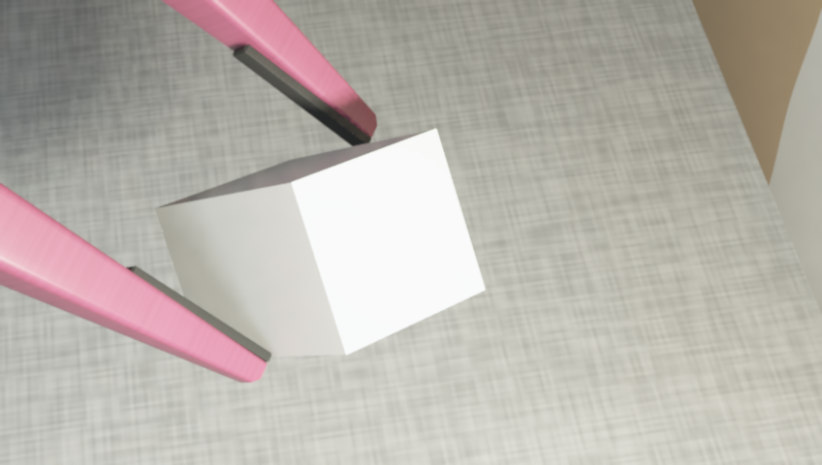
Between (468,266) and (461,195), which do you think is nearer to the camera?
(468,266)

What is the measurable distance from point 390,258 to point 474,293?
0.024 metres

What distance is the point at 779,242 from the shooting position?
0.630m

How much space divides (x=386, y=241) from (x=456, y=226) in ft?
0.063

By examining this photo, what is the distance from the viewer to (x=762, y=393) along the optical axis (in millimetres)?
585

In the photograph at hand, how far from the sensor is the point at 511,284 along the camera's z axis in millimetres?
615

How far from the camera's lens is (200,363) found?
12.76 inches

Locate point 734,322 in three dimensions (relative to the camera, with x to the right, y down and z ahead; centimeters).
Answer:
(12.7, 3.5, 60.5)

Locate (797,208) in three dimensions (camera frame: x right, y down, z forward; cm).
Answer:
(15.5, -1.0, 61.9)

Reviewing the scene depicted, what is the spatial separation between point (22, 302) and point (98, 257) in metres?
0.318

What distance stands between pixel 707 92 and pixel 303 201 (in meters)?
0.407

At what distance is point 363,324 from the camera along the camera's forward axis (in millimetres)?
315

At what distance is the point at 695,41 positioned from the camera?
0.702 metres

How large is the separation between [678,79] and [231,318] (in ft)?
1.278

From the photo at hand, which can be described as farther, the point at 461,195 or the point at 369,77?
the point at 369,77

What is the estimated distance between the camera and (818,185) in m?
0.594

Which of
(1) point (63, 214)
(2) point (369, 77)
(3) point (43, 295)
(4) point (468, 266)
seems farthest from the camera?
(2) point (369, 77)

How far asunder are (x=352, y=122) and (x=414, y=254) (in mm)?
41

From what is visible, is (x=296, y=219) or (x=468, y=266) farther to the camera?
(x=468, y=266)

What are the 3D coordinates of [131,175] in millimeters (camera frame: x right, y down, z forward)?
(-118, -24, 648)

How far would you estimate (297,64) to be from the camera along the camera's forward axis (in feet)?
1.110

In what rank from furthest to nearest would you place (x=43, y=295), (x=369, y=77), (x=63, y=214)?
(x=369, y=77), (x=63, y=214), (x=43, y=295)

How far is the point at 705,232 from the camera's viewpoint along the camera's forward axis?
2.077ft
